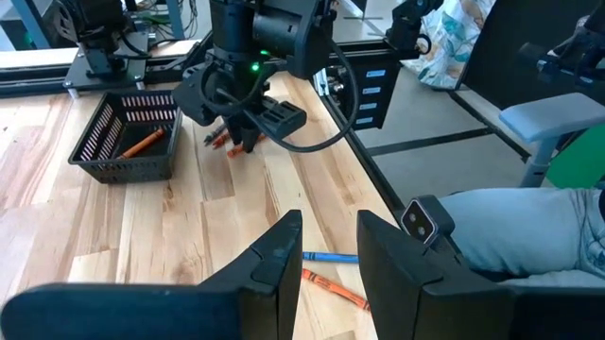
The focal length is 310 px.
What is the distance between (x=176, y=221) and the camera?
1.180 ft

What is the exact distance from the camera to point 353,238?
0.356 meters

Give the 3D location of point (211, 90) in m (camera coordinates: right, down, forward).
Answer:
(-0.109, -0.097, 0.359)

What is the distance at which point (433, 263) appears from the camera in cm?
6.7

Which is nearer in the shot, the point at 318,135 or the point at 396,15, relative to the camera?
the point at 318,135

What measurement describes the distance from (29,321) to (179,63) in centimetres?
60.8

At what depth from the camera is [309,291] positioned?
12.20 inches

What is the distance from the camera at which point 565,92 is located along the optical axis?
5.409ft

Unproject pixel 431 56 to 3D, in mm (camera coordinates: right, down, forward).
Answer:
(904, -828, 2167)

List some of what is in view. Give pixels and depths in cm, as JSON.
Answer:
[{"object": "orange crayon", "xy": [337, 289], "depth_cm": 30.8}, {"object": "blue crayon", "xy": [330, 257], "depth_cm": 33.2}]

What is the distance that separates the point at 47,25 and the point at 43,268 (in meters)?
1.634

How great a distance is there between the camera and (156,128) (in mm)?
475

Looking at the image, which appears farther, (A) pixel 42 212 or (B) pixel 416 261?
(A) pixel 42 212

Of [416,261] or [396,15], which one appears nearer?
[416,261]

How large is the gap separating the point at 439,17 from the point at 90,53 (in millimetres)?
2089

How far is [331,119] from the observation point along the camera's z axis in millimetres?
520

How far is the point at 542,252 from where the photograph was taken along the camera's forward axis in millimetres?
631

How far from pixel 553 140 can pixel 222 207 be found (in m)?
0.793
